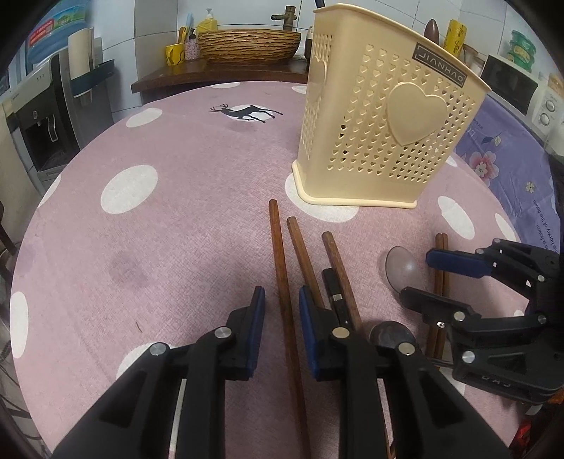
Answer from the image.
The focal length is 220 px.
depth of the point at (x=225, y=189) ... 7.1 inches
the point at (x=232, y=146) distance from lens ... 8.7 inches
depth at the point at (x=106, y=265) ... 4.9 inches
